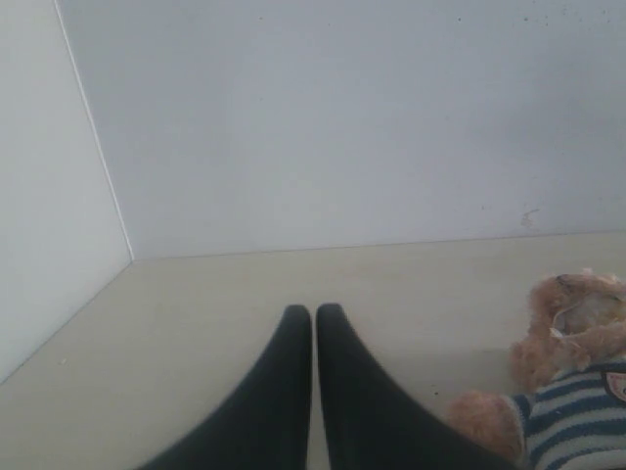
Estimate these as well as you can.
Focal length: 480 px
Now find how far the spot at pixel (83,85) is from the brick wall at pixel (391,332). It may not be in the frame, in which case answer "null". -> null
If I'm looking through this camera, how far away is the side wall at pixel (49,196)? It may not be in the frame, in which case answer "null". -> 57.9 centimeters
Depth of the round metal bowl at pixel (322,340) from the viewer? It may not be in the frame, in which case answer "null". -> null
